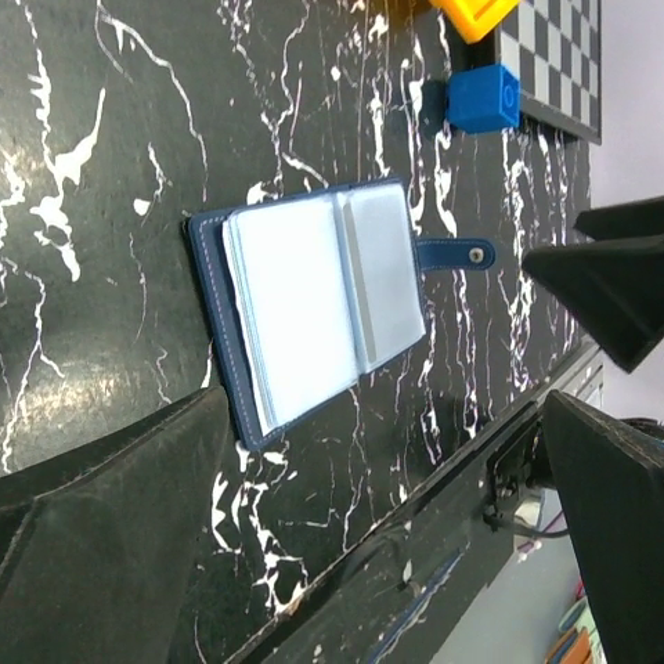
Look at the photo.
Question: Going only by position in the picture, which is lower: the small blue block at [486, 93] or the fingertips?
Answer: the fingertips

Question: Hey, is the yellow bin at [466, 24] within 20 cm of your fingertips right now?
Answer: nope

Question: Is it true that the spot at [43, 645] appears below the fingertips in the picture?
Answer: yep

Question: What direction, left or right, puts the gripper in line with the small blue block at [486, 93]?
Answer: right

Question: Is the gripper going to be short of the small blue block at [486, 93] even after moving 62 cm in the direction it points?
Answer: nope

